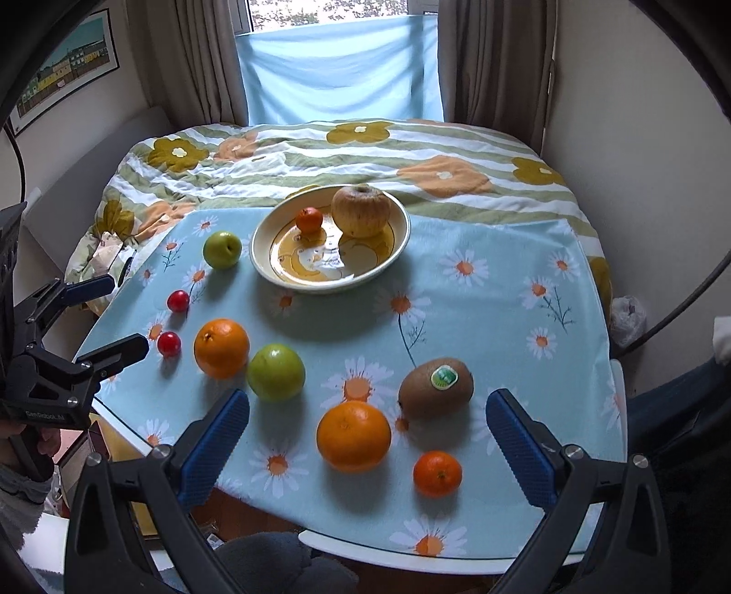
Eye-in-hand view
[request] If I'm looking through this camera, how far away is the plate at (x=398, y=224) (mm)?
[reply] ~344mm
[request] How far from the camera would you say the yellowish apple at (x=361, y=211) is (mm)?
[reply] ~304mm
[request] does the whole daisy-print tabletop at (x=503, y=293) exceed 450mm in distance from the camera
True or false?
[reply] false
[request] Looking at this photo, what's the depth of the large orange at (x=354, y=435) (mm)?
[reply] ~185mm
